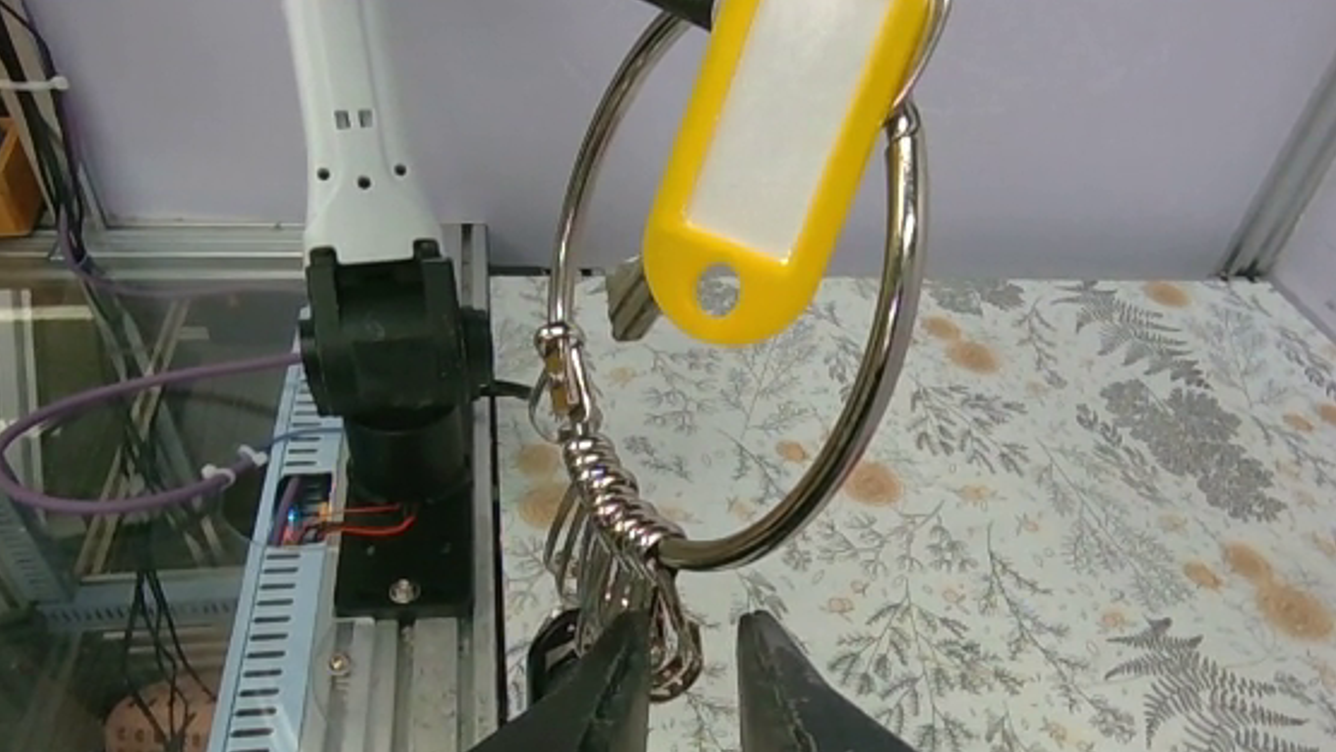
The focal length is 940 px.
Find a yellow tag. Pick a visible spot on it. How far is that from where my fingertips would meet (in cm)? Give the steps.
Where the fingertips would meet: at (696, 630), depth ≈ 14.9 cm
Yellow tag: at (822, 15), depth ≈ 9.6 cm
Ahead = object depth - fingertip depth = 9.6 - 14.9 = -5.3 cm
Right of the fingertips ≈ 1.3 cm
Down from the fingertips ≈ -7.0 cm
Total distance = sqrt(ahead^2 + right^2 + down^2) = sqrt((-5.3)^2 + 1.3^2 + (-7.0)^2) = 8.9 cm
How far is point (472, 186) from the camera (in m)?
0.750
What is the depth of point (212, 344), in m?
0.660
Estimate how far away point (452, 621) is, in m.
0.491
